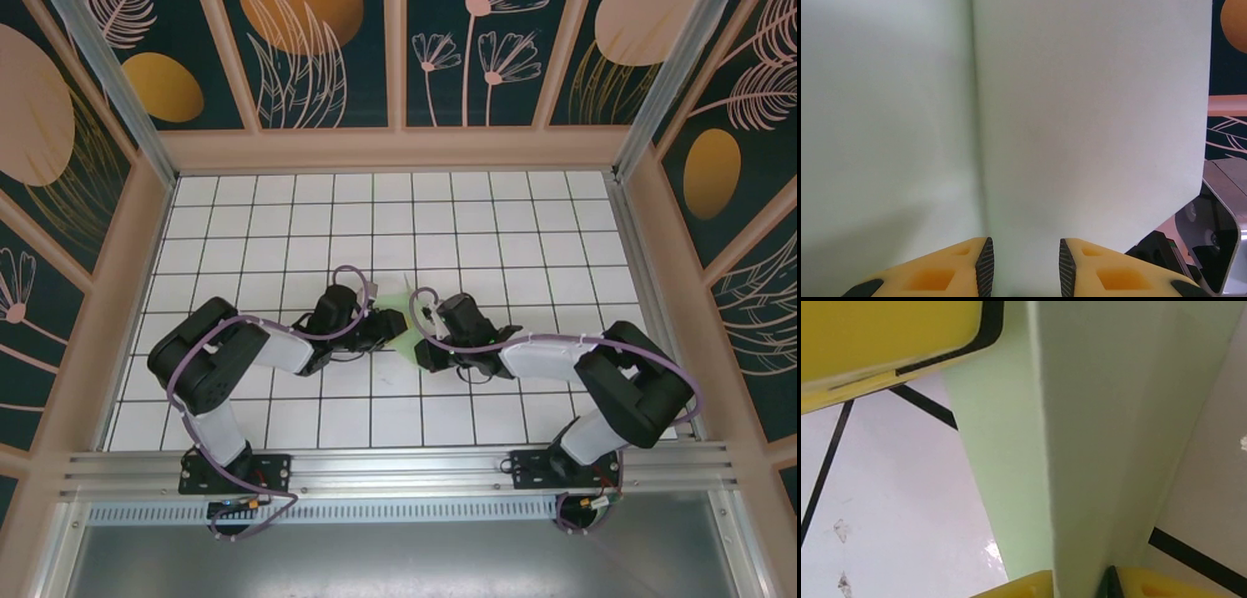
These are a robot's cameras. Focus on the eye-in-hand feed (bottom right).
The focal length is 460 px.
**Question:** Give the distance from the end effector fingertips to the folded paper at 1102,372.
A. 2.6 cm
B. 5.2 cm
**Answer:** B

